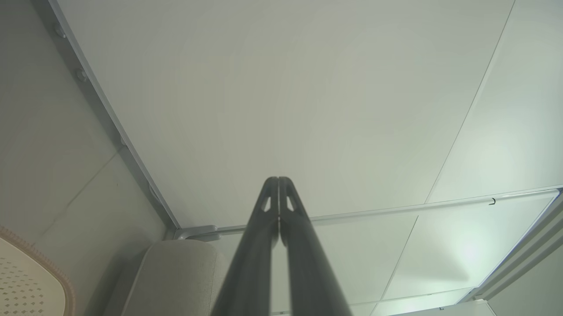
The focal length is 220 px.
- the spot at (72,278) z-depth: 49.0 cm
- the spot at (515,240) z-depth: 106.6 cm
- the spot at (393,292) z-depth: 136.4 cm
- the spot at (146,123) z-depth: 64.5 cm
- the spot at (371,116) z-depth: 65.7 cm
